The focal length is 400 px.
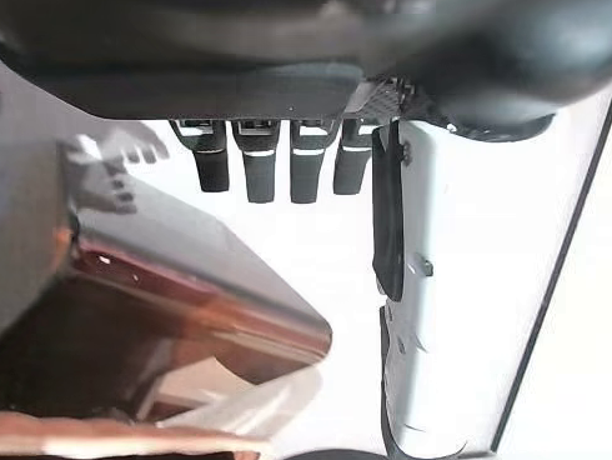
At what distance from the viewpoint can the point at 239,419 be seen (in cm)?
80.5

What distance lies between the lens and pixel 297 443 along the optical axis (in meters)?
0.91

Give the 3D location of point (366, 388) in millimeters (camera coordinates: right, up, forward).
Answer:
(147, -392, 1025)

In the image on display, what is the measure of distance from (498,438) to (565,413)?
0.26m

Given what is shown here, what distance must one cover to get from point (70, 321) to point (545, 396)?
1.46 meters

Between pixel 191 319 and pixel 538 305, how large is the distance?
1.39m

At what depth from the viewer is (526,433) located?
1.36 meters

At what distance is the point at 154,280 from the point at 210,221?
1.116 ft

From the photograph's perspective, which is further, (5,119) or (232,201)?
(232,201)

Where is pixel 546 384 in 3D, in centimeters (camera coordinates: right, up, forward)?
(75.0, -48.4, 132.6)

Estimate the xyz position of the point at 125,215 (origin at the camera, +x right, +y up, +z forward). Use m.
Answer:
(-0.158, 0.012, 0.349)

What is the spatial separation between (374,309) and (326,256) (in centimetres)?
21.4

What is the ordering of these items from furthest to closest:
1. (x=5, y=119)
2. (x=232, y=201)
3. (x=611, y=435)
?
(x=611, y=435) > (x=232, y=201) > (x=5, y=119)

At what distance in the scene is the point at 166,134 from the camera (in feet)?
2.04

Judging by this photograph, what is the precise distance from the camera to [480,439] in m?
1.42

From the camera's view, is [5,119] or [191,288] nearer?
[191,288]

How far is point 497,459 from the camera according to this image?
139.1 cm

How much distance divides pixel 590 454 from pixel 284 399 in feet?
3.12

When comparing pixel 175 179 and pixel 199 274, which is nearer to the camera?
pixel 199 274

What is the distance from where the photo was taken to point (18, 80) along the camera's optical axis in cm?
50.0

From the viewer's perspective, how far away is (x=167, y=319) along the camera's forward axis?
29.2 cm

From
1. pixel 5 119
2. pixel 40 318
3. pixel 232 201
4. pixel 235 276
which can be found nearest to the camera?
pixel 40 318

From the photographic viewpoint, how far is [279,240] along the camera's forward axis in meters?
0.79
